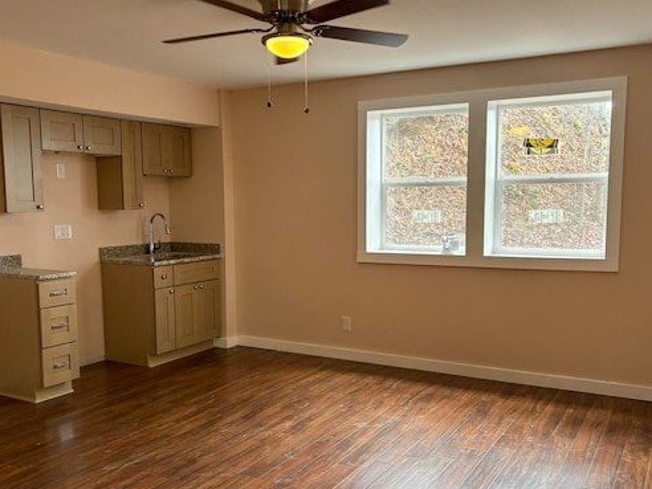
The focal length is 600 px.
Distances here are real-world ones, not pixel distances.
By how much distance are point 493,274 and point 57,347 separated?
3.27m

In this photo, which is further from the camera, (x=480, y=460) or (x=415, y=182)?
(x=415, y=182)

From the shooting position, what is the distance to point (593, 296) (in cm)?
424

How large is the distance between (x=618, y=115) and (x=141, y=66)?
350cm

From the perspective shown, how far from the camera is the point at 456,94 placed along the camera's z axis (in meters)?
4.66

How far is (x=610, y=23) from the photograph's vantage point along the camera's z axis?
3487mm

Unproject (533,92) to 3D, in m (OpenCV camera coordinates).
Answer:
(1.51, -1.11, 4.36)

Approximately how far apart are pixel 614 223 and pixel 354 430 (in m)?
2.29

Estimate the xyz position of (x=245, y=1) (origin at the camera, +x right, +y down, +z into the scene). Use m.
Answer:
(-0.42, -1.26, 3.13)

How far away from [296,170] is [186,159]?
1.12 meters

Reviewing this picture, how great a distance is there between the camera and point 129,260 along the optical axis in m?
5.22

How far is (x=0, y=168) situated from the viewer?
4251 millimetres

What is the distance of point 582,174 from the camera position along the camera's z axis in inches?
171

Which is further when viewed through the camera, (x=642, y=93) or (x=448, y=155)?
(x=448, y=155)

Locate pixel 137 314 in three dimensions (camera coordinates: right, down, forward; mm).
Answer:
(-1621, 605, 5116)

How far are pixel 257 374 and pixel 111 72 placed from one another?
2.63 metres

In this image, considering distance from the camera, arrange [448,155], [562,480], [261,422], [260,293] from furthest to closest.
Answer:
[260,293] > [448,155] > [261,422] > [562,480]

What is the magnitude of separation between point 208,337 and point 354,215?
182 centimetres

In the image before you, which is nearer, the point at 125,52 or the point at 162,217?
the point at 125,52

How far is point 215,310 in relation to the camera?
5.67m

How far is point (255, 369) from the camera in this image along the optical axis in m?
5.02

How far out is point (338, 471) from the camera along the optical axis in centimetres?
310

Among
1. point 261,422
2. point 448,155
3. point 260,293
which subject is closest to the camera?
point 261,422
